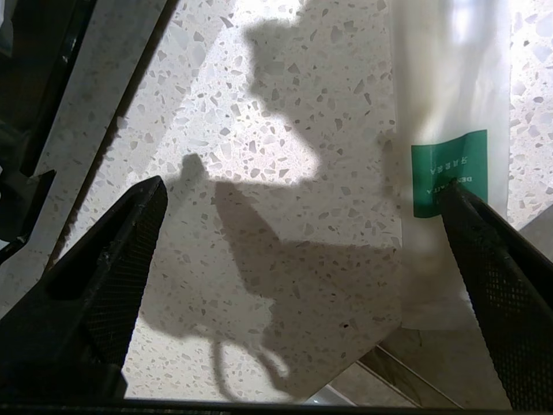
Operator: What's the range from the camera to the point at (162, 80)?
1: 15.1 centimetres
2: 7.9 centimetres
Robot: 1
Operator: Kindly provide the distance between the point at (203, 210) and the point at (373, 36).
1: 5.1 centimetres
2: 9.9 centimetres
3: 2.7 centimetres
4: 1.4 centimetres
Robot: 2
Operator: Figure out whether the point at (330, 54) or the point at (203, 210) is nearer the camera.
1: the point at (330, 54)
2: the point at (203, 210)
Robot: 1
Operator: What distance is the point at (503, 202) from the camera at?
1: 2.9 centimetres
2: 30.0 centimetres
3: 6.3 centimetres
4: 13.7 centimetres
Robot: 4
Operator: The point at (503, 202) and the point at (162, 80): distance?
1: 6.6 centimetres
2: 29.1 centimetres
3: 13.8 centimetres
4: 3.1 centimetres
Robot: 3
